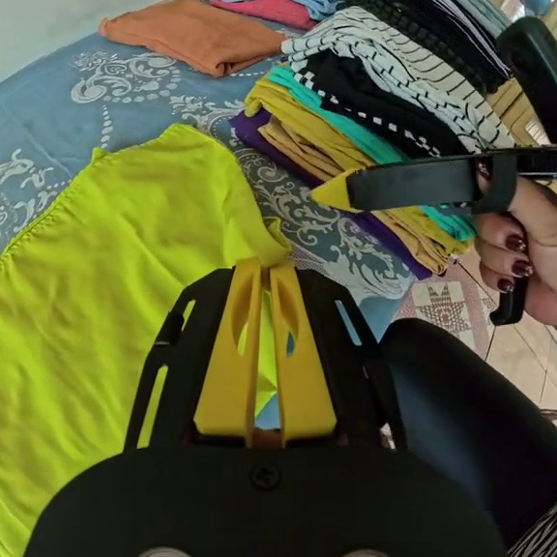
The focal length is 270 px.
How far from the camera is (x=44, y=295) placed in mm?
322

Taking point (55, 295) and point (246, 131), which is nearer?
point (55, 295)

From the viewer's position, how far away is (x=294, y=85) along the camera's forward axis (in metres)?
0.430

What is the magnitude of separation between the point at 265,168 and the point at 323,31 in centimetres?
28.9

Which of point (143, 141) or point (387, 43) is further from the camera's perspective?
point (143, 141)

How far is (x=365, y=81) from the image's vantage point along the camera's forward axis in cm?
34.7

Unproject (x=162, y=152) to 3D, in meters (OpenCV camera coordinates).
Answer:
(-0.210, -0.231, 0.438)

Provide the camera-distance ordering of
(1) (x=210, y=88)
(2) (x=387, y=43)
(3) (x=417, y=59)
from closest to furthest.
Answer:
(2) (x=387, y=43), (3) (x=417, y=59), (1) (x=210, y=88)

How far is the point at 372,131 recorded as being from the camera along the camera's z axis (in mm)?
397

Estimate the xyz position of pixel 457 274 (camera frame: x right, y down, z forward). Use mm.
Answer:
(1133, -22, 1507)

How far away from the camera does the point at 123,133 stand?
1.570ft

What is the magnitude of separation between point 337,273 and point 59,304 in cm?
44.1

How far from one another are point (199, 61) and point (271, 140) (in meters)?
0.359

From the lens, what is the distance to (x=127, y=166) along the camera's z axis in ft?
1.328

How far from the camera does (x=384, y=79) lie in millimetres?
338

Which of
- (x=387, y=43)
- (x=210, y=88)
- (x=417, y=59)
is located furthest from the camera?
(x=210, y=88)

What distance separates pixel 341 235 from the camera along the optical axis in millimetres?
477

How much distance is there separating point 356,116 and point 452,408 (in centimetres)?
48.2

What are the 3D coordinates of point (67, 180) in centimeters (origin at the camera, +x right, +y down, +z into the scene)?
(-41.5, -19.2, 41.5)

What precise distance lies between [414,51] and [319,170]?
0.421 metres

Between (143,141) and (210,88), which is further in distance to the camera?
(210,88)

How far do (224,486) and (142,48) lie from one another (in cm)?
106.1

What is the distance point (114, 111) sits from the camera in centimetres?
49.9
